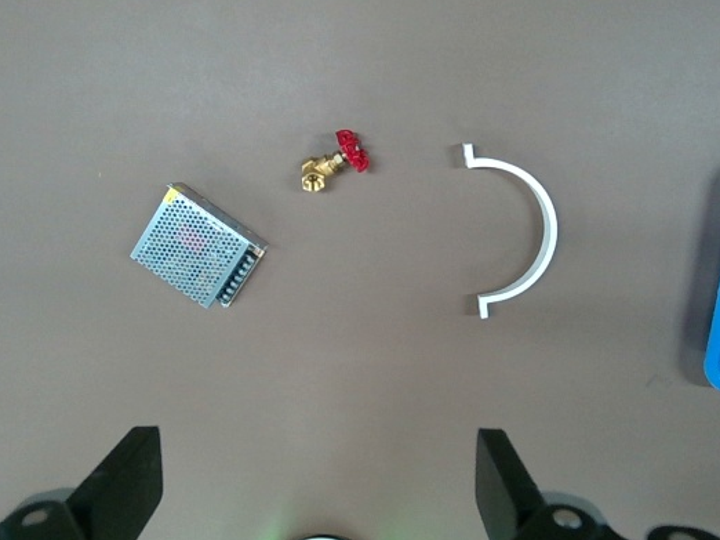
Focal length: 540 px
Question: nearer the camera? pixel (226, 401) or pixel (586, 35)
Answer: pixel (586, 35)

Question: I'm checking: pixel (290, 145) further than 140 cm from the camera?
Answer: no

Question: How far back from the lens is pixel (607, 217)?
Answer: 60.5 cm

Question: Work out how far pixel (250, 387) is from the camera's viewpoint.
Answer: 68.5 cm

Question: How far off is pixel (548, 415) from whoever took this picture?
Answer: 66.6 cm

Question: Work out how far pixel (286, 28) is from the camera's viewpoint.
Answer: 58.0 cm

